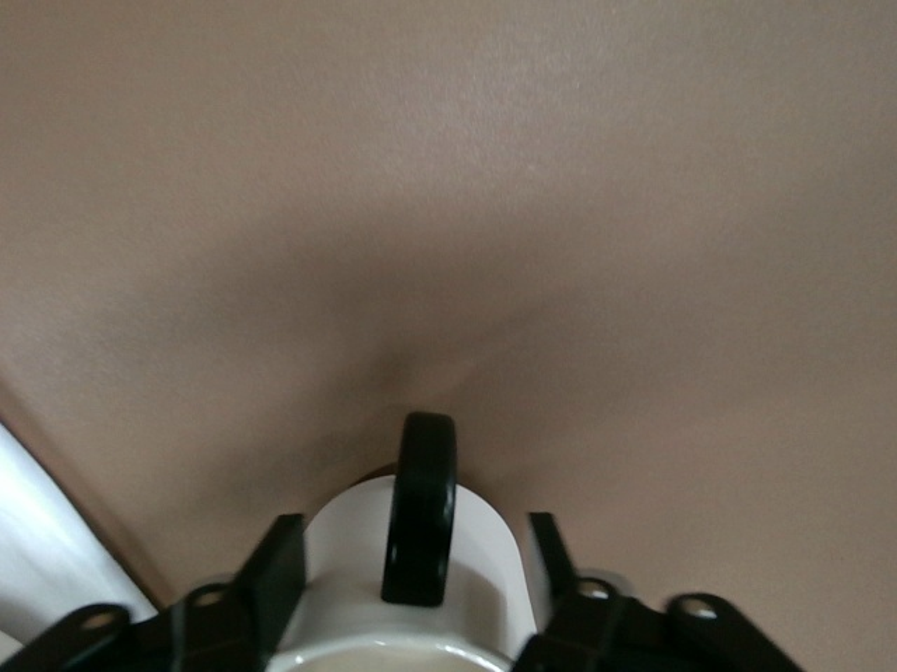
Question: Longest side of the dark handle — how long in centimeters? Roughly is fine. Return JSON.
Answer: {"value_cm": 5}

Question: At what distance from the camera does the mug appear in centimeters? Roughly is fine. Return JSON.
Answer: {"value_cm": 14}

